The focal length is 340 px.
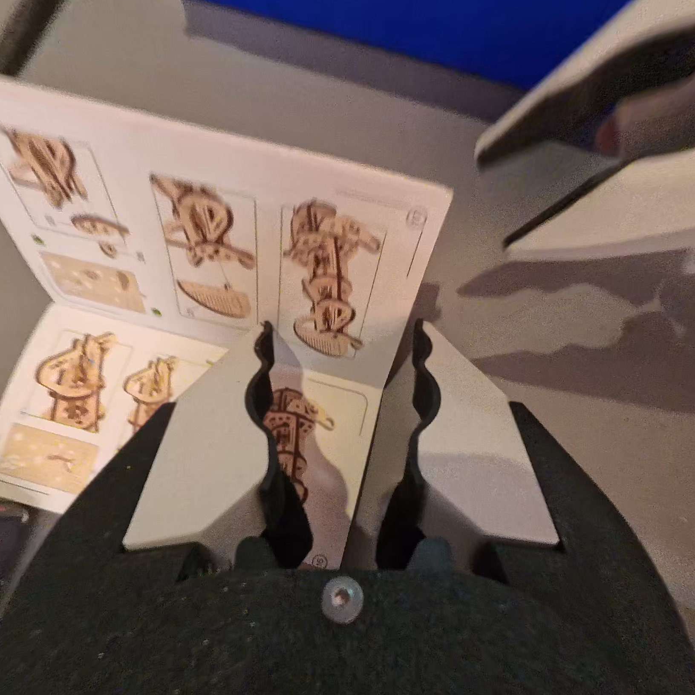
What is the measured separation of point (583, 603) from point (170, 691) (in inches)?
2.33

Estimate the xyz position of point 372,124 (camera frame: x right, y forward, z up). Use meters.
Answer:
(0.014, 0.193, 0.120)

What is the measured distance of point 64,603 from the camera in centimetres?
5.1

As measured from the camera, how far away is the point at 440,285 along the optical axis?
0.174 m

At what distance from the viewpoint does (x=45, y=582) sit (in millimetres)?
53

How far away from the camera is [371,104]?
0.195 metres

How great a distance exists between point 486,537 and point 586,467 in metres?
0.131

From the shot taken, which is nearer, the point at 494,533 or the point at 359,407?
the point at 494,533

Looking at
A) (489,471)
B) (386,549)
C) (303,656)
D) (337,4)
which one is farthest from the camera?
(337,4)

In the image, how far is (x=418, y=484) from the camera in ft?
0.230

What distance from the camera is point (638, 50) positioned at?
8.6 cm

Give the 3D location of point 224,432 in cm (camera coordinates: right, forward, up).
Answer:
(-3.0, 8.2, -2.1)

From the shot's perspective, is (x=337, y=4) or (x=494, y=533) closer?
(x=494, y=533)

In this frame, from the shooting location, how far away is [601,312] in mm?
172

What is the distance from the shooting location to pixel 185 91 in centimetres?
19.5

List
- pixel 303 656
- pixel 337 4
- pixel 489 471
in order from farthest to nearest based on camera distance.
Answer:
pixel 337 4 > pixel 489 471 > pixel 303 656

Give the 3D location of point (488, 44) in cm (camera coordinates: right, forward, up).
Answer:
(7.2, 18.0, 15.2)

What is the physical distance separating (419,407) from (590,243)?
0.207 feet

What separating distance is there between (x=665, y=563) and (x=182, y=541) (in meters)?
0.203

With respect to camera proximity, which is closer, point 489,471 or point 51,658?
point 51,658

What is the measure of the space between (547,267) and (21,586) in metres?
0.212

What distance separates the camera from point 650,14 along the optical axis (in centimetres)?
8.4

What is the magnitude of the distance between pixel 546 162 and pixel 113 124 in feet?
0.650
